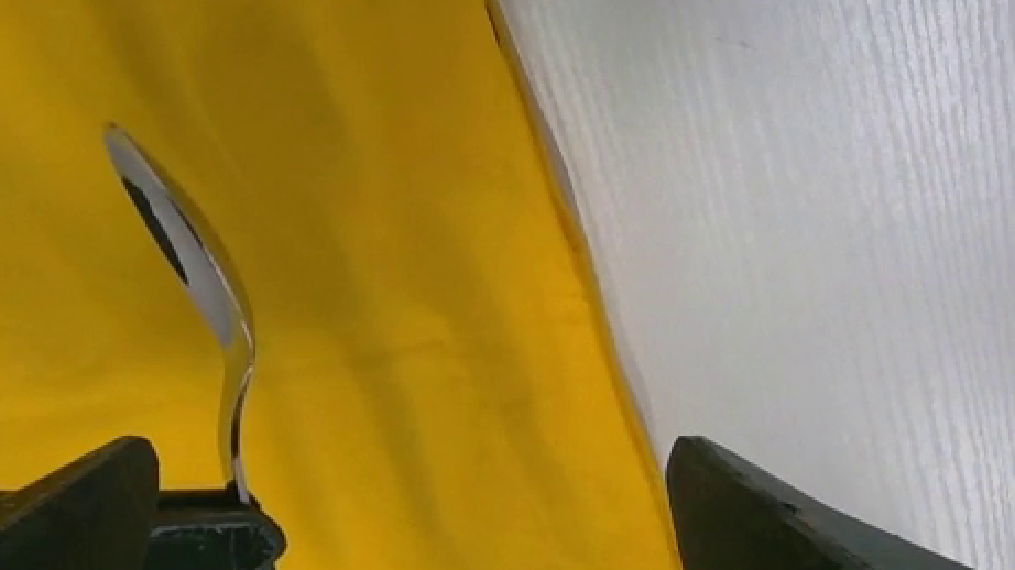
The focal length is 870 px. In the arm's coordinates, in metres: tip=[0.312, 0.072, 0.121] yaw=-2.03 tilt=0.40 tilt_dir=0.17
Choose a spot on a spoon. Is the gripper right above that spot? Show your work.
Spoon: pixel (183, 232)
Where the gripper would land: (506, 210)
Gap right in the picture ≈ -0.061 m
Gap up in the picture ≈ 0.013 m (as if seen from straight overhead; perspective puts the point's pixel below the landing spot)
Picture right, in the arm's axes = (cos(yaw), sin(yaw)) = (cos(-2.03), sin(-2.03)) = (-0.443, -0.896)
Picture up, in the arm's axes = (-sin(yaw), cos(yaw)) = (0.896, -0.443)
Move = gap right × picture right + gap up × picture up = -0.061 × (-0.443, -0.896) + 0.013 × (0.896, -0.443) = (0.039, 0.049) m
Target = tip + move = (0.312, 0.072) + (0.039, 0.049) = (0.351, 0.121) m
Distance to move = √(0.039² + 0.049²) = 0.063 m
Lined up (within 0.02 m)? 0.063 ≥ 0.02, so no
